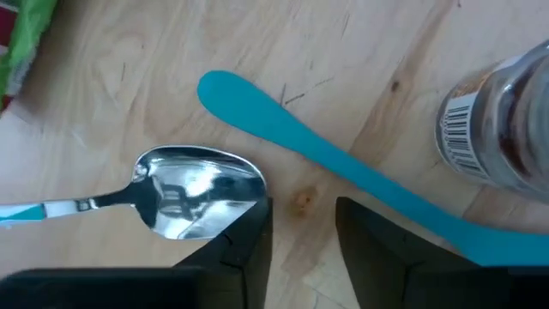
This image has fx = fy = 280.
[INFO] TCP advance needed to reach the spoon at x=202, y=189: 0.7 cm
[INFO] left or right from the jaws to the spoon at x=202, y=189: Left
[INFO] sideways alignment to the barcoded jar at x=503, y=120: Right by 4.5 cm
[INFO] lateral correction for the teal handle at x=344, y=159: Right
